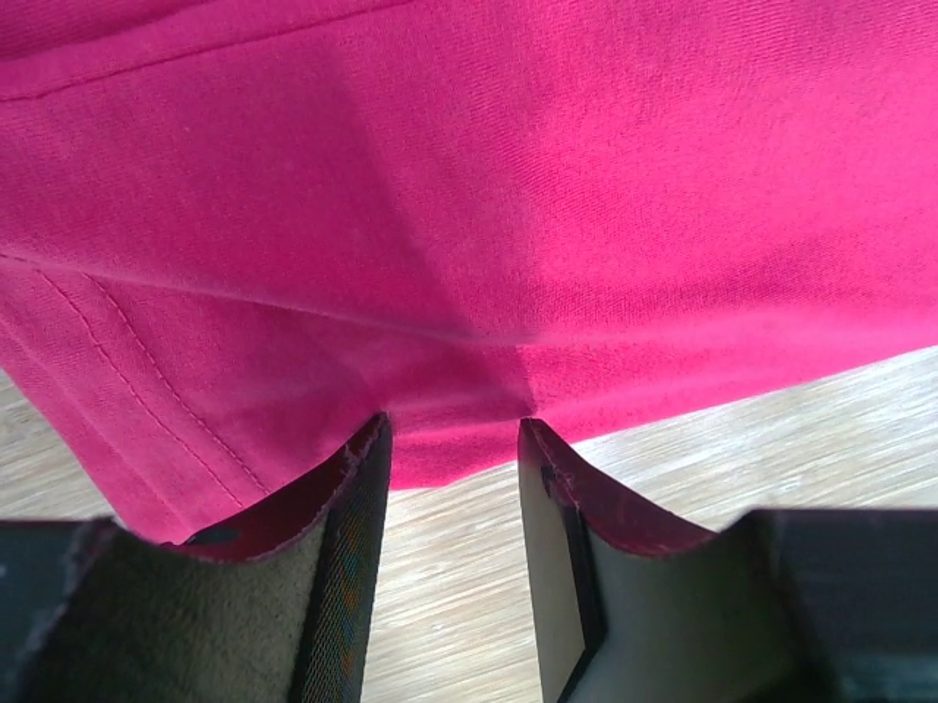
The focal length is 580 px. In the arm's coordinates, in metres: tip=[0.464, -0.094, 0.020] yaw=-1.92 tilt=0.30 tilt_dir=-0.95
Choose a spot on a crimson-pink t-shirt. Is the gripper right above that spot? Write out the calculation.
Crimson-pink t-shirt: pixel (295, 218)
Spot straight below the gripper: (454, 414)
Offset right in the picture ≈ -0.032 m
Offset up in the picture ≈ 0.058 m
Picture right, in the arm's axes = (cos(yaw), sin(yaw)) = (cos(-1.92), sin(-1.92)) = (-0.342, -0.940)
Picture up, in the arm's axes = (-sin(yaw), cos(yaw)) = (0.940, -0.342)
Move = offset right × picture right + offset up × picture up = -0.032 × (-0.342, -0.940) + 0.058 × (0.940, -0.342) = (0.065, 0.010) m
Goal = tip + move = (0.464, -0.094) + (0.065, 0.010) = (0.529, -0.084) m
Length of the move = √(0.065² + 0.010²) = 0.066 m
Lined up (within 0.02 m)? 0.066 ≥ 0.02, so no
